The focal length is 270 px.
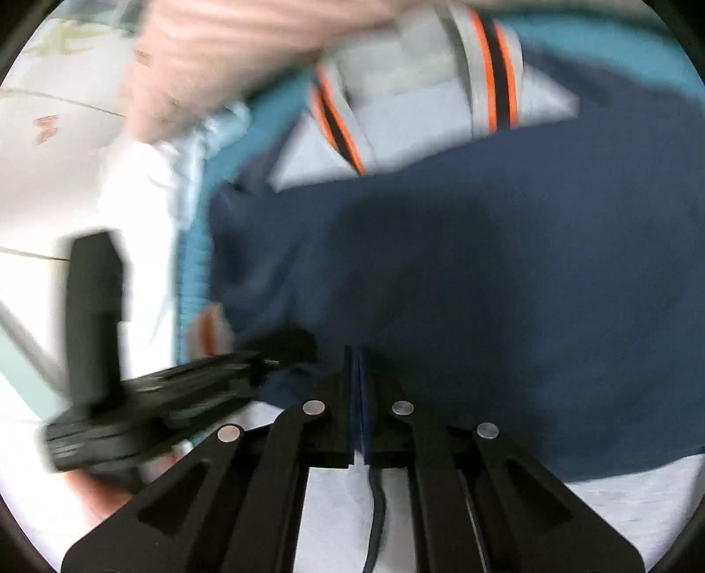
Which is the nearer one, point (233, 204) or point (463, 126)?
point (463, 126)

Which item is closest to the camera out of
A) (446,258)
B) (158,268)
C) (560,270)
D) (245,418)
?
(560,270)

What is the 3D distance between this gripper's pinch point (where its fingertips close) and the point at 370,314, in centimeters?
3.1

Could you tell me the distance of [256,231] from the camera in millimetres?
213

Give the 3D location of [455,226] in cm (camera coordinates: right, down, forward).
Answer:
(5.4, -3.2, 13.2)

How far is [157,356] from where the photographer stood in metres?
0.325

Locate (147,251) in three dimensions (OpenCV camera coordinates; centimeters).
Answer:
(-30.9, -5.5, 32.8)

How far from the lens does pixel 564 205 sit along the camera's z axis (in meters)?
0.100

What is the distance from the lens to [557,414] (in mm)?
91

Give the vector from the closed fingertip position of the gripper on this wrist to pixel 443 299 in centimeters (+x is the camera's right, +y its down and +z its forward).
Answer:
(4.5, -3.1, 0.1)

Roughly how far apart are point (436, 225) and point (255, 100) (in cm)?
29.8

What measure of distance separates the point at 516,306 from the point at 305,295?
0.404ft

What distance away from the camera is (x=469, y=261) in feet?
0.412

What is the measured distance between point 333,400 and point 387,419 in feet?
0.065

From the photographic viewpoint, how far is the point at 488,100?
121 millimetres

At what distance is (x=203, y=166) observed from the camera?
330 mm

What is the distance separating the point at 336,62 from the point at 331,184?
12.1 centimetres

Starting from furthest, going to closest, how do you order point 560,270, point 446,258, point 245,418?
point 245,418
point 446,258
point 560,270

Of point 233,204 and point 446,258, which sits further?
point 233,204

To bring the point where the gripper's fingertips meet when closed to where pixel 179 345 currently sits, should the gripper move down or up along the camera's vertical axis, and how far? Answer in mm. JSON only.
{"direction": "down", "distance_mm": 42}

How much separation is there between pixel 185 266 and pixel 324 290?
27.5 centimetres

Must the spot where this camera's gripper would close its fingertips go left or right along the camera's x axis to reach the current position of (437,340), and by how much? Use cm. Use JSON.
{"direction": "right", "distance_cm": 4.2}

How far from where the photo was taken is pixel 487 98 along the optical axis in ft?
0.397

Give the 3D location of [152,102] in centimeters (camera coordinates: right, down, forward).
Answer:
(-25.5, -23.7, 21.5)

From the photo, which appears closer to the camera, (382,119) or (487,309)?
(487,309)

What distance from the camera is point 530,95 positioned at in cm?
10.7

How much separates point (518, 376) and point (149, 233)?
46.0 centimetres
